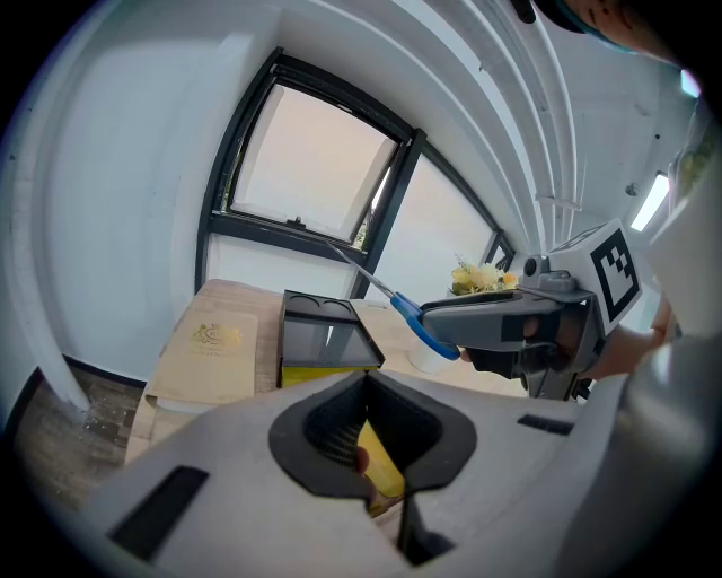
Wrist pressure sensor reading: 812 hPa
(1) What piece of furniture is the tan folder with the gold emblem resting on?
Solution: On the wooden table.
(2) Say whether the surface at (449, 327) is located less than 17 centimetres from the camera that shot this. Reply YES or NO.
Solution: YES
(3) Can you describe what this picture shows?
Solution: A wide, rounded view of a bright white room shows a wooden table by a dark-framed window, with some items on the table and hand-held grippers in front of it.
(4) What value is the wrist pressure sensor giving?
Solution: 812 hPa.
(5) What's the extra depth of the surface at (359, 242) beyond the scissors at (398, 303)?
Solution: Approximately 102.9 centimetres
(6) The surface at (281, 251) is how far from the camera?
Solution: Approximately 85.6 centimetres
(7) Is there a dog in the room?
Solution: No, there is no dog in view.
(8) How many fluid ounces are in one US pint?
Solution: There are 16 US fluid ounces in one US pint.
